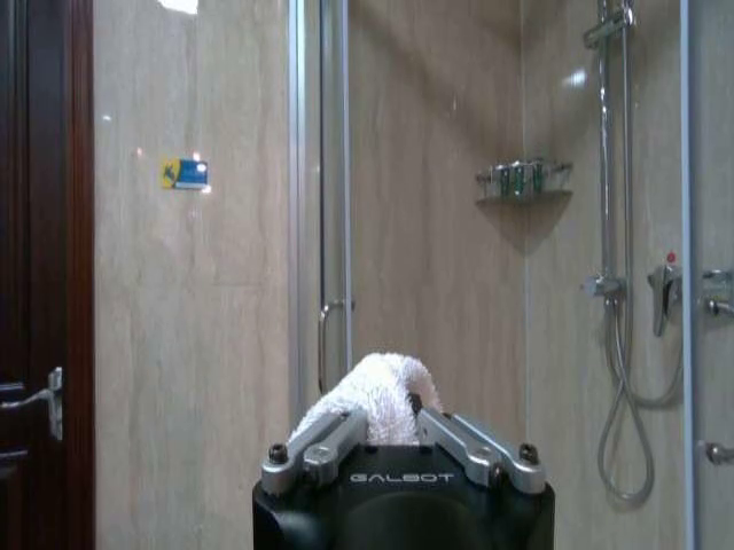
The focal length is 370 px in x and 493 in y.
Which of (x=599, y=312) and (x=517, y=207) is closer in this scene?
(x=599, y=312)

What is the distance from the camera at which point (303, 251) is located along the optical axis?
1.096m

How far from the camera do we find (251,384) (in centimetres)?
107.2

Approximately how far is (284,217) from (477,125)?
721 mm

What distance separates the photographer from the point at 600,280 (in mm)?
989

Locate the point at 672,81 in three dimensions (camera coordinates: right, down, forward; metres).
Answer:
(0.724, -0.353, 0.895)

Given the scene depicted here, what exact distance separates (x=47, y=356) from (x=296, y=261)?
0.702 metres

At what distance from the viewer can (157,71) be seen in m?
1.017

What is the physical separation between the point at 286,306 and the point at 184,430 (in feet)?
1.227

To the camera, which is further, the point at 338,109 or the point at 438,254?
the point at 438,254

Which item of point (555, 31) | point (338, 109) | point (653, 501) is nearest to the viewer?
point (338, 109)

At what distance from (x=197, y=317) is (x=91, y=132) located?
444 millimetres

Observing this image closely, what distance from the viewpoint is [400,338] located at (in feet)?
4.005

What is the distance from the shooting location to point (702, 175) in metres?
0.461

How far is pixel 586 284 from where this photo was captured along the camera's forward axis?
3.254 feet

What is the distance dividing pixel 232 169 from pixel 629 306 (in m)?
1.128

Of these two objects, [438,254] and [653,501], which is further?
[438,254]

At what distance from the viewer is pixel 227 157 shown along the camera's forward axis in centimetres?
106.8

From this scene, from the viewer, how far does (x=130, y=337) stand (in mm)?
985

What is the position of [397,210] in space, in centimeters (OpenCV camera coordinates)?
(8.4, -16.8, 122.9)

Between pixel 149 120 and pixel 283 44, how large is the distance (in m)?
0.414

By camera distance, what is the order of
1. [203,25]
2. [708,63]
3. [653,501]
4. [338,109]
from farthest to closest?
[203,25] > [653,501] > [338,109] > [708,63]

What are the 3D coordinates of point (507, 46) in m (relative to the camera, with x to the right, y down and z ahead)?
(0.497, -0.637, 1.364)
